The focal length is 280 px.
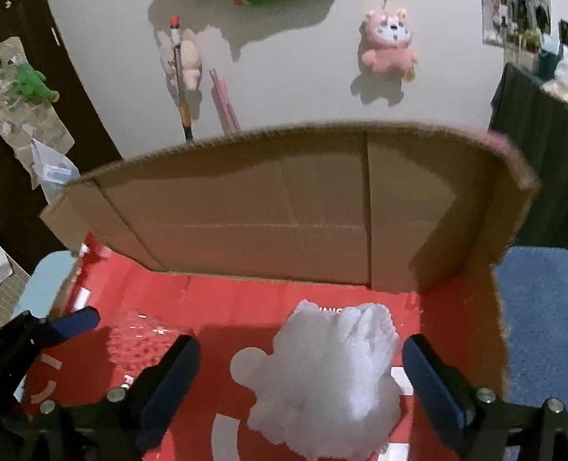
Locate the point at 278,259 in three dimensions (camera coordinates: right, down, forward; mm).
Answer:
(-4, 22, 214)

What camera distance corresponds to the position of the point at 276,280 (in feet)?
0.784

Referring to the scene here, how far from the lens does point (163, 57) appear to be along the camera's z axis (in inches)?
35.13

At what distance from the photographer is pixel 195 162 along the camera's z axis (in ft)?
0.525

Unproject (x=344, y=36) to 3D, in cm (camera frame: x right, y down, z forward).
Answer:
(18.8, -66.3, 76.0)

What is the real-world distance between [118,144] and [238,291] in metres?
1.510

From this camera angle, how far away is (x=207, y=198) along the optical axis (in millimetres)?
182

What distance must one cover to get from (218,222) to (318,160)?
0.093 m

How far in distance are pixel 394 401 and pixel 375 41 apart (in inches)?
36.04

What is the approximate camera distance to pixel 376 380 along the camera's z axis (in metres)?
0.111

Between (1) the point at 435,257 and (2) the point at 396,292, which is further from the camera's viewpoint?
(2) the point at 396,292

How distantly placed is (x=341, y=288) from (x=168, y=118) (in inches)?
49.33

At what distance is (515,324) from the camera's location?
15.6 cm

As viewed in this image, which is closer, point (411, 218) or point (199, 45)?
point (411, 218)

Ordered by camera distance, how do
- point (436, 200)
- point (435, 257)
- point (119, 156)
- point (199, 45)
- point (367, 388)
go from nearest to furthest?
point (367, 388)
point (436, 200)
point (435, 257)
point (199, 45)
point (119, 156)

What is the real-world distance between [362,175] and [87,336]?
28.9cm

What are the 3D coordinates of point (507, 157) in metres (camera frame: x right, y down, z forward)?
(0.095, -0.035, 0.088)

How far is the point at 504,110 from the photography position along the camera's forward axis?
688 millimetres

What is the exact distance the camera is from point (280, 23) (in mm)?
767

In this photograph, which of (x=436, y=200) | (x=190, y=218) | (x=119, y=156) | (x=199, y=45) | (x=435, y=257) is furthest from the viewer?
(x=119, y=156)

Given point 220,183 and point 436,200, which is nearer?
point 436,200

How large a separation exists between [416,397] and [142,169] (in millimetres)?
245

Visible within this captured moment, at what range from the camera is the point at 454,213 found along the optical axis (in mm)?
136
